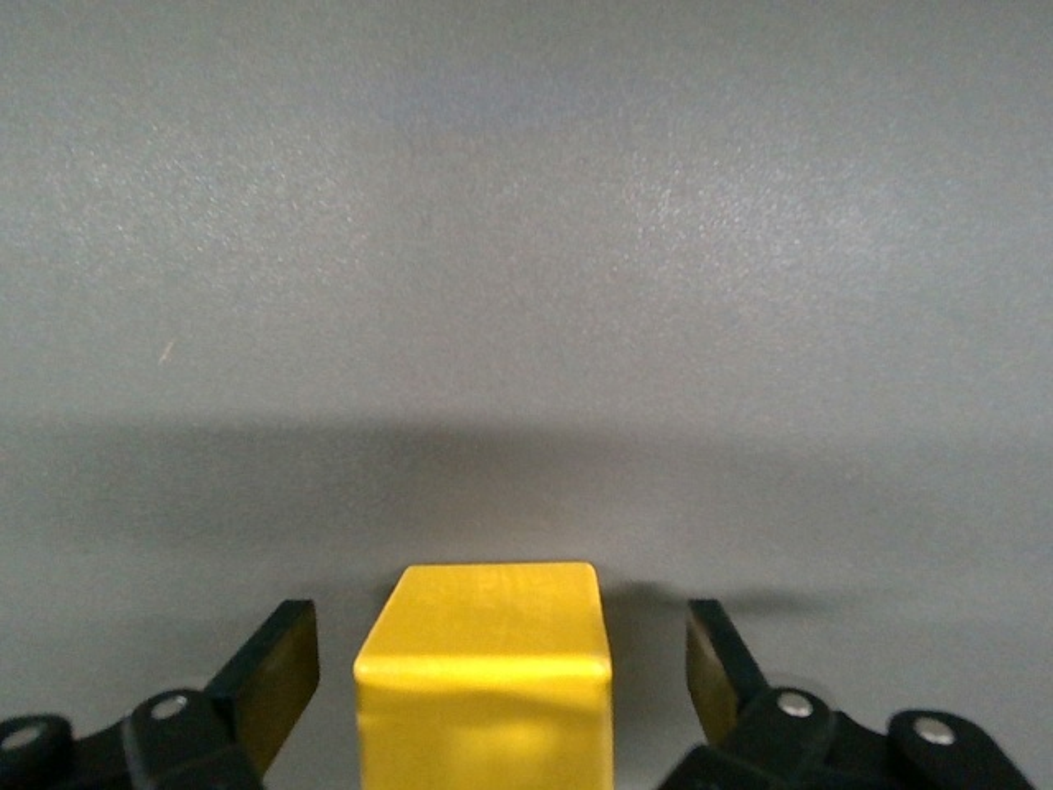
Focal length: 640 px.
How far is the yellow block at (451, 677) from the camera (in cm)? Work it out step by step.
Actual span ≈ 4.5 cm
Edge pixels: (356, 679), (611, 675)
Apparent span = √((611 − 356)² + (679 − 675)²) = 255 px
Depth = focal length × actual span / apparent span = 640 × 4.5 / 255 = 11.3 cm
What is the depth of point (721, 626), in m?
0.13
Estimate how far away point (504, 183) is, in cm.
15.8
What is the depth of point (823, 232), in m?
0.16
